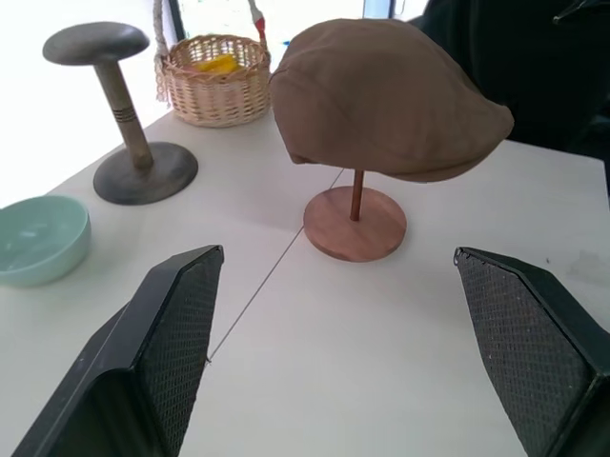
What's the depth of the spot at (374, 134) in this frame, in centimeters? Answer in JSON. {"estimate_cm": 31.2}
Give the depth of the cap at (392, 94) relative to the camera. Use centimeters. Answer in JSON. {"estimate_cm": 30.4}
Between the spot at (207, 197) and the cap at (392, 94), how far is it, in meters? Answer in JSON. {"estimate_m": 0.320}
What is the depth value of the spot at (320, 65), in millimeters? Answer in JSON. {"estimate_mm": 309}
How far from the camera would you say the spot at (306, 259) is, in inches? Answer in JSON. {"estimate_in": 18.0}
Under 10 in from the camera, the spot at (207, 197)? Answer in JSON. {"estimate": false}
